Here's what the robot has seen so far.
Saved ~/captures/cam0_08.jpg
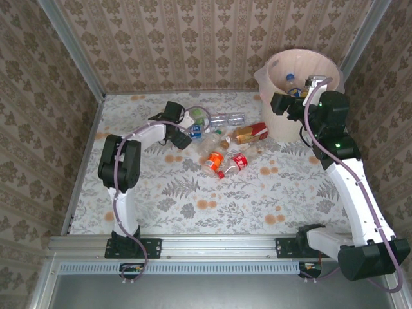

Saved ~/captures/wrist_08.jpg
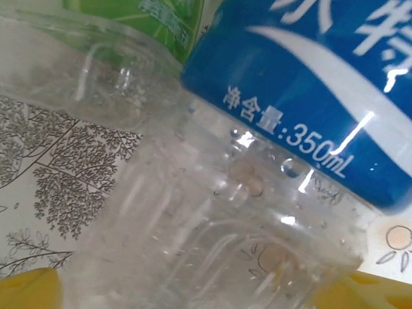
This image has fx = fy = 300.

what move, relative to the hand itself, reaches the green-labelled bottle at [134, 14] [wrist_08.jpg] Go 1.3 centimetres left, 7.5 centimetres up and 1.0 centimetres forward.
